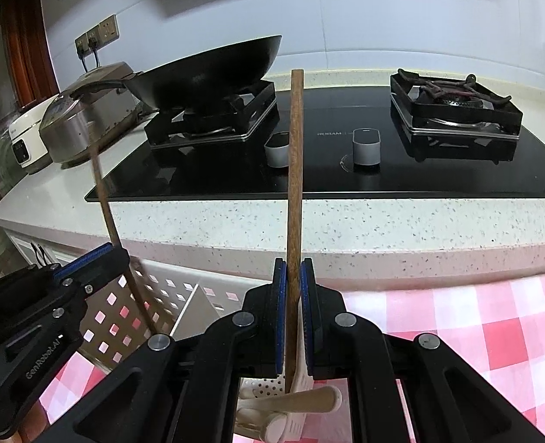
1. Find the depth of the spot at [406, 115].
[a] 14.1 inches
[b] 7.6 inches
a
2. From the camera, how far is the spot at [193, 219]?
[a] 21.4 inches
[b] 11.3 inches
b
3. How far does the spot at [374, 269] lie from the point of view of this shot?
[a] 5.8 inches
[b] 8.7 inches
b
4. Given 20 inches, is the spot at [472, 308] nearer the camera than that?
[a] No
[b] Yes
b
